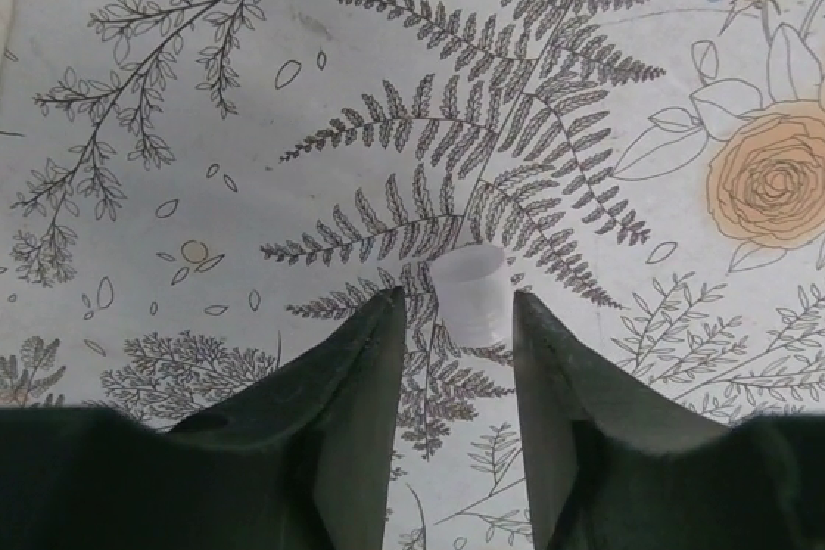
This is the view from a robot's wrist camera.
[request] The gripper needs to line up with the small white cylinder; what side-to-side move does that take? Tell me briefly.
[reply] 0.4 centimetres right, approximately.
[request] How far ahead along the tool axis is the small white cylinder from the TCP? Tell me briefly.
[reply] The small white cylinder: 1.8 centimetres.
